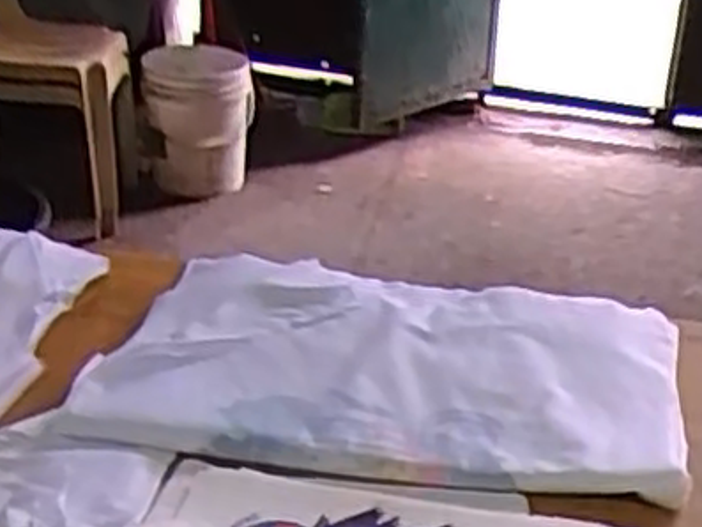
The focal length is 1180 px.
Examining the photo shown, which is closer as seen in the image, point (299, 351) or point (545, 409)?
point (545, 409)

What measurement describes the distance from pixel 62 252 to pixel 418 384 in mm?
482

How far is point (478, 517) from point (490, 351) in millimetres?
228

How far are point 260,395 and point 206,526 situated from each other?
6.47 inches

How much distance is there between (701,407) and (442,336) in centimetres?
26.8

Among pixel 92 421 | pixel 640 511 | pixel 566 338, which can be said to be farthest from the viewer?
pixel 566 338

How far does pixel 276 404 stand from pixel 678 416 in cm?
38.3

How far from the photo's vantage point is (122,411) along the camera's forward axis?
42.91 inches

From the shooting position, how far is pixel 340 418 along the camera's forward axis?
1085 mm

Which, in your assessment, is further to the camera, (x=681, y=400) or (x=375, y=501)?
(x=681, y=400)

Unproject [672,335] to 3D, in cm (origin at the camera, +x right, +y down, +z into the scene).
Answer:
(34.2, 7.6, 122.2)

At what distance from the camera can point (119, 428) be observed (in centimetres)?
107.3

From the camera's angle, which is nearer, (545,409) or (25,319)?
(545,409)

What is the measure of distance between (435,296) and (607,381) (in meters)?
0.26

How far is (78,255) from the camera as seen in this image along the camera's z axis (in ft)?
4.59

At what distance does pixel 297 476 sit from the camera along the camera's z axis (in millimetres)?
1026

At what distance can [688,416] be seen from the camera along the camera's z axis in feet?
3.58

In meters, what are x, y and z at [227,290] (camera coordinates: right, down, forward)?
(-0.132, 0.030, 1.294)

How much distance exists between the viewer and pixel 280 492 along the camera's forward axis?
1012 mm

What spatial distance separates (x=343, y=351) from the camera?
119.6 centimetres

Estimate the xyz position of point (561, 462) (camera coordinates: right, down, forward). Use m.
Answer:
(0.182, 0.173, 1.001)

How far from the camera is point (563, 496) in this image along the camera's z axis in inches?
38.60

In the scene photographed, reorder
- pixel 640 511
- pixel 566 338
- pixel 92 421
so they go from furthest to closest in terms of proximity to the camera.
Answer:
pixel 566 338, pixel 92 421, pixel 640 511
